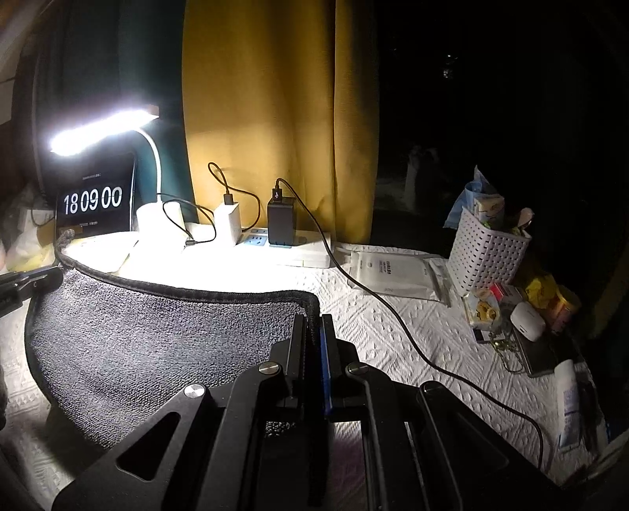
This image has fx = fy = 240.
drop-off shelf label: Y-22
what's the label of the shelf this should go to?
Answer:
it should go to the shelf labelled Y-22.
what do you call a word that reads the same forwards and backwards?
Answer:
it's called a palindrome.
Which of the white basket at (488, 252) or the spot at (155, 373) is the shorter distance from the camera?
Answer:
spot at (155, 373)
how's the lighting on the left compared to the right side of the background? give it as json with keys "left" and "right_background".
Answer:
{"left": "bright", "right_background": "very dark"}
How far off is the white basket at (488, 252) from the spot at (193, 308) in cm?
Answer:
34.5
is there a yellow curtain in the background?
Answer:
yes, a yellow curtain hangs behind the table.
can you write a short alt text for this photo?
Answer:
a black gripper holds up a dark grey cloth over a table with a lit lamp, some chargers and a basket on it.
